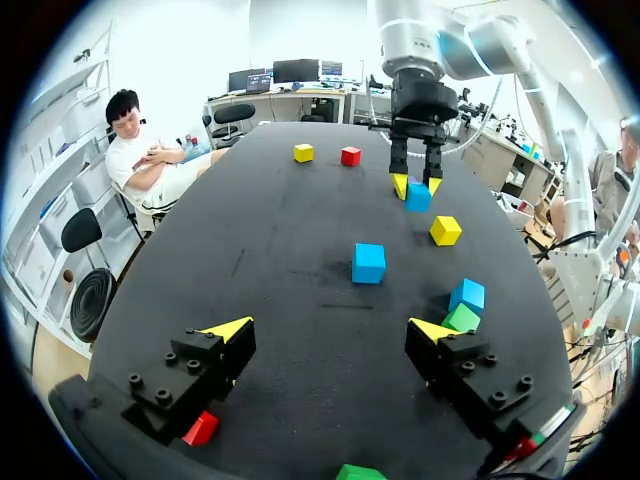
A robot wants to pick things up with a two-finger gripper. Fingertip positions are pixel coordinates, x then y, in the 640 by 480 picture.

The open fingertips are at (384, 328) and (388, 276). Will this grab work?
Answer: No

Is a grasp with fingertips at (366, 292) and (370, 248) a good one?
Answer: Yes

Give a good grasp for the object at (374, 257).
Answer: [[342, 266], [389, 269]]

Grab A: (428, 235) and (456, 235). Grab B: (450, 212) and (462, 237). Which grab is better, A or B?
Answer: A

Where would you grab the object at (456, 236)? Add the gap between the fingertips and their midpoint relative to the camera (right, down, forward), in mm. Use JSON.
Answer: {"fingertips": [[426, 227], [458, 243]], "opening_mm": 54, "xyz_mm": [163, -14, 272]}

